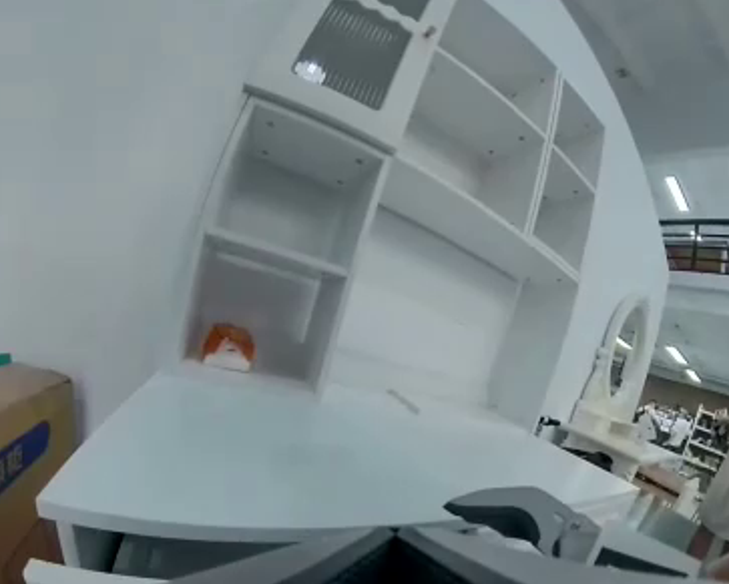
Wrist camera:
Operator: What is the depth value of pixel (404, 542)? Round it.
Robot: about 8 centimetres
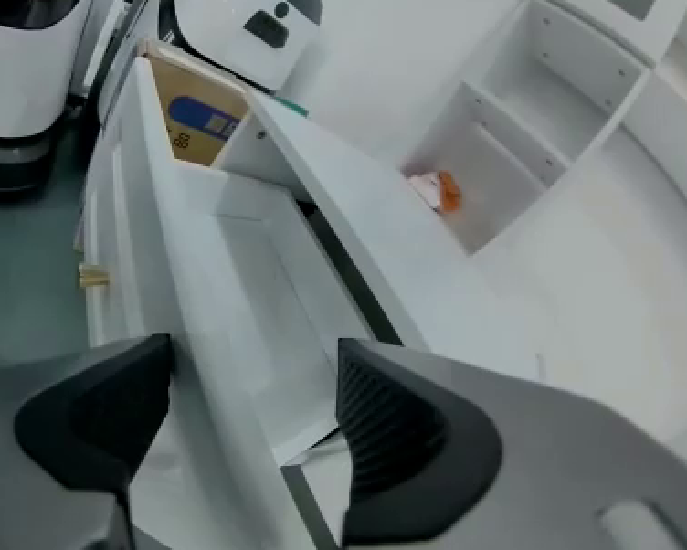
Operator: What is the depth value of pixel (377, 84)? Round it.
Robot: about 77 centimetres
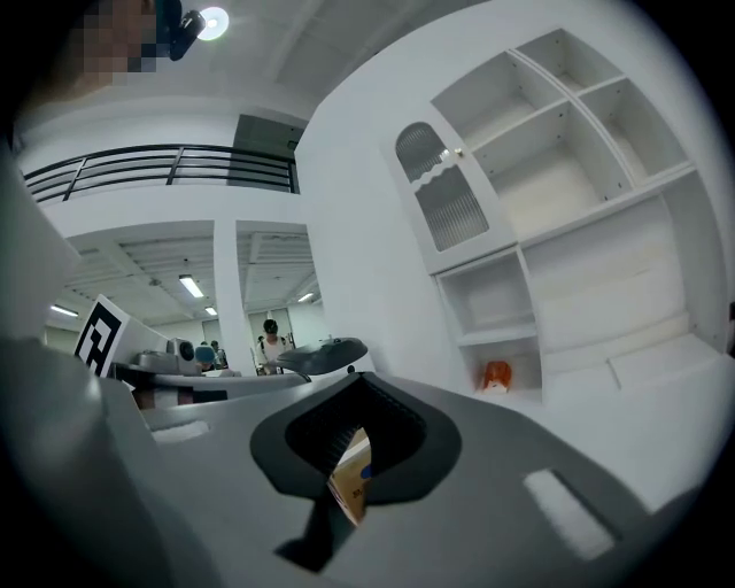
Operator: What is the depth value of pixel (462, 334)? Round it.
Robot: about 56 centimetres
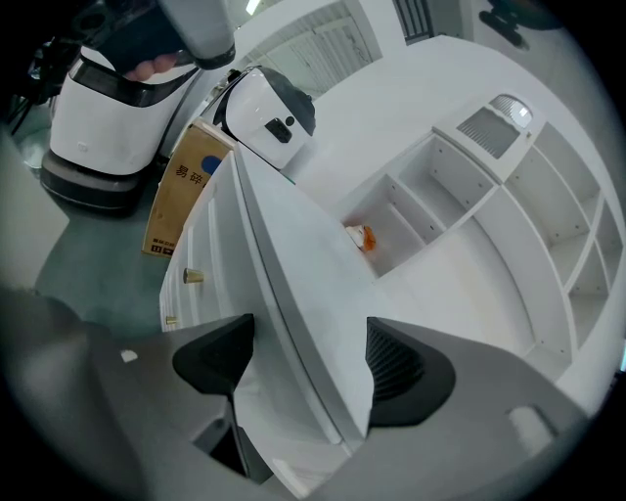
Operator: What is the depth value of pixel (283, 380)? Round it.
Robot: about 7 centimetres
